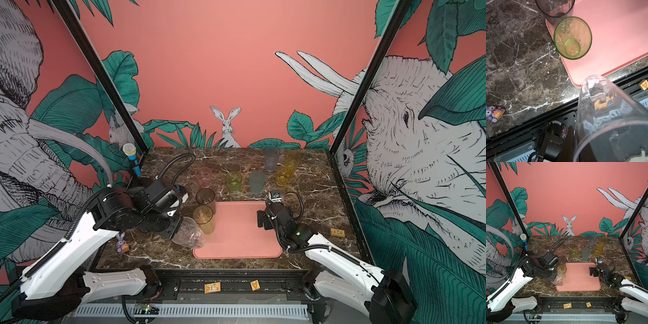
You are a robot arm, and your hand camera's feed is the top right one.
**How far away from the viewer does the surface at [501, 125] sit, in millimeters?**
Approximately 395 mm.

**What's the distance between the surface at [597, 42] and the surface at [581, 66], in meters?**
approx 0.103 m

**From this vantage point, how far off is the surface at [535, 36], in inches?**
I'd say 13.1 in.

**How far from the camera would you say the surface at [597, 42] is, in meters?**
That's 0.322 m.

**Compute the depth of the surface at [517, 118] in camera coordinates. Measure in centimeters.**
Looks like 38.7 cm.

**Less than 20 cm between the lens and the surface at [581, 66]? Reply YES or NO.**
NO

